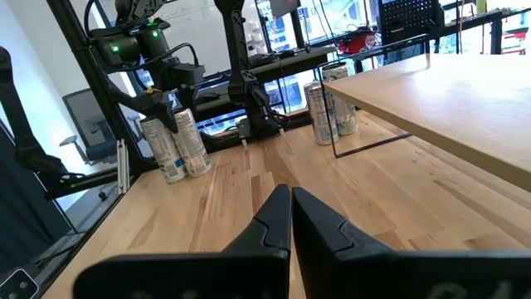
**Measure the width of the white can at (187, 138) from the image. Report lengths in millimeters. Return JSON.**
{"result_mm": 55}

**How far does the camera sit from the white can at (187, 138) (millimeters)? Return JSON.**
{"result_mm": 601}

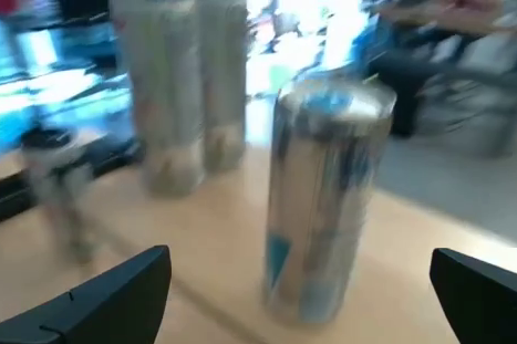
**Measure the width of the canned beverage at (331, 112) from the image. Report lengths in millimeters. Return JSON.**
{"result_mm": 46}

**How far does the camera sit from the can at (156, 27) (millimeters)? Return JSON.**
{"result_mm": 232}

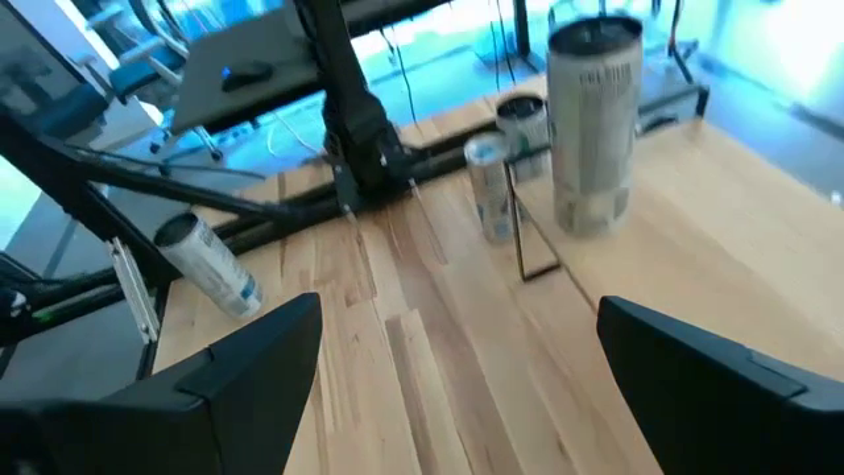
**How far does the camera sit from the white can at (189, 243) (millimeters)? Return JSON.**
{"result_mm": 477}

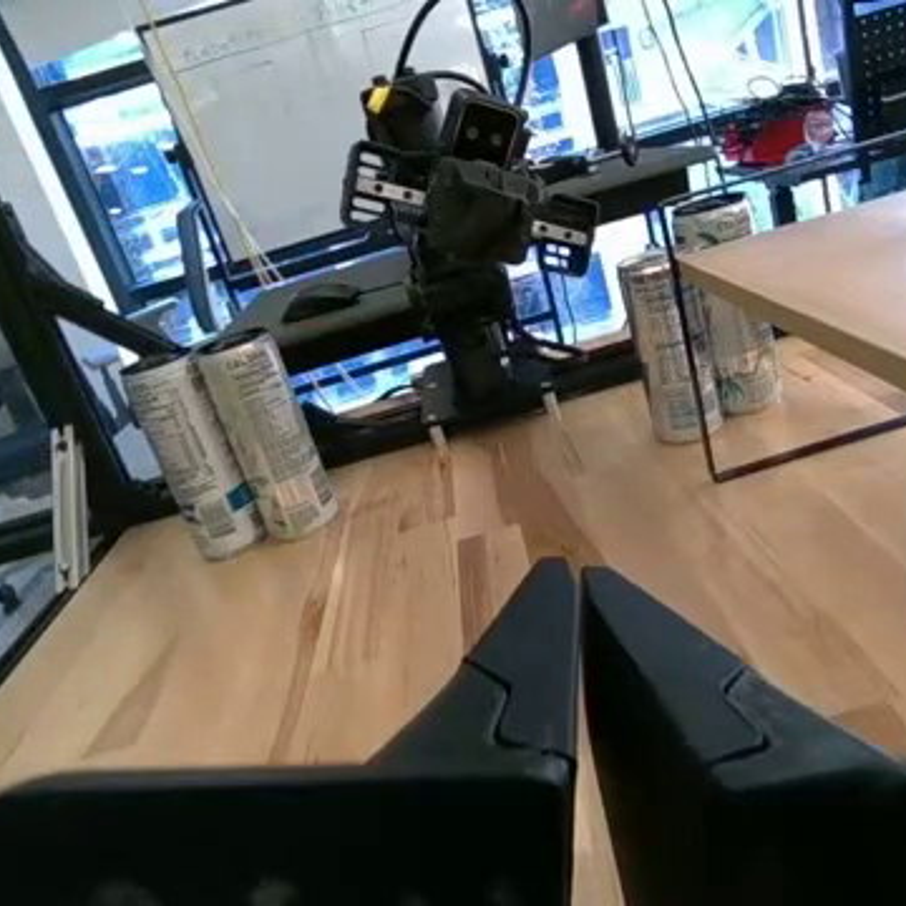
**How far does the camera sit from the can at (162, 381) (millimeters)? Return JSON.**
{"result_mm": 581}

